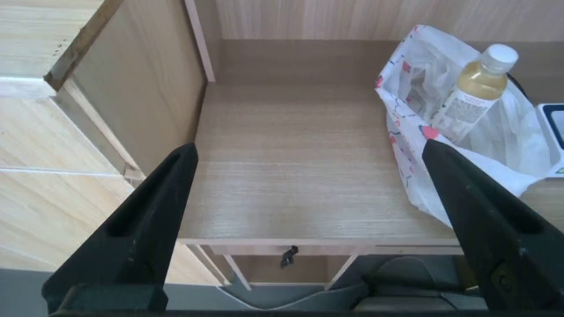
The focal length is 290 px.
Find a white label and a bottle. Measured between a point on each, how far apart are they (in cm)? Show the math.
White label: pixel (463, 108), depth ≈ 43.6 cm
Bottle: pixel (478, 88), depth ≈ 40.6 cm
Offset in the image plane ≈ 2.3 cm
Depth offset = 43.6 - 40.6 = 3.0 cm
Distance = √(offset in the image plane² + depth offset²) = √(2.3² + 3.0²) = 3.8 cm
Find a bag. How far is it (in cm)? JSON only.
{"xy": [504, 146], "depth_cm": 48.5}
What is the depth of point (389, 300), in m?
1.033
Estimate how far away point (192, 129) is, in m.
0.544
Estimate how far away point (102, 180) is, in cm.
36.0
